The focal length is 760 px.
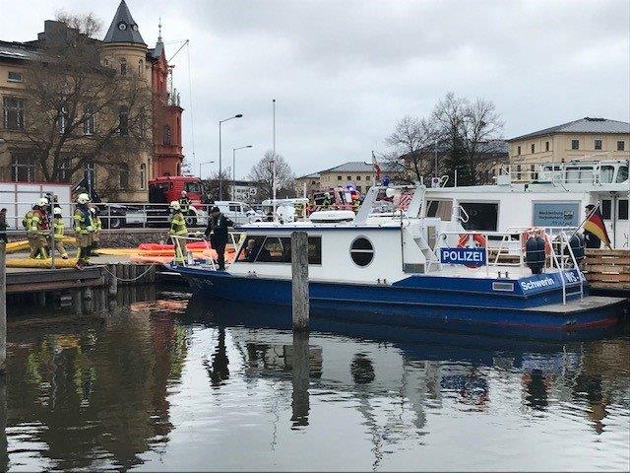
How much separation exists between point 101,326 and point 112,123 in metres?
27.8

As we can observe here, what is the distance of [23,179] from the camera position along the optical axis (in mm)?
47750

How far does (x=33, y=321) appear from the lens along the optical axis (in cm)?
1953

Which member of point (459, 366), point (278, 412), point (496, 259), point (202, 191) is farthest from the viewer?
point (202, 191)

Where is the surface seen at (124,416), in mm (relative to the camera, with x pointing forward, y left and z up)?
(11109, 2797, -2638)

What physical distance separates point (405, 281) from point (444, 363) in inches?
152

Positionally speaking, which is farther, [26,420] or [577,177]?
[577,177]

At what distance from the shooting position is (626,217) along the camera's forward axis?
2031 centimetres

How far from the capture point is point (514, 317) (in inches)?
662

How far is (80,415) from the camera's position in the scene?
36.6ft

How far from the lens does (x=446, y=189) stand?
21.4 metres

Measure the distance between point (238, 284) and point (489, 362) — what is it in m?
8.63

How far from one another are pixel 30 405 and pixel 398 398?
5775 mm

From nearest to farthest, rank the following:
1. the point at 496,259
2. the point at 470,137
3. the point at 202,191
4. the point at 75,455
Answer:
the point at 75,455 < the point at 496,259 < the point at 202,191 < the point at 470,137

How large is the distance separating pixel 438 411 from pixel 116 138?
36.1 metres

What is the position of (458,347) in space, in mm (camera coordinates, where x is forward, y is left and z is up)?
(15977, -3025, -2339)

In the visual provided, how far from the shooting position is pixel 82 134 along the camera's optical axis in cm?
4584

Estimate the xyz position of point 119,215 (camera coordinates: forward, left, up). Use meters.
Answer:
(38.50, 9.94, 1.08)

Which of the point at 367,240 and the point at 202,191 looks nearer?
the point at 367,240

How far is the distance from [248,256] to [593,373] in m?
10.4

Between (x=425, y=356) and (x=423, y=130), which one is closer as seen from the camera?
(x=425, y=356)

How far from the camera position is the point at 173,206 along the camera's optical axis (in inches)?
996

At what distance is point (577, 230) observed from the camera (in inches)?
699
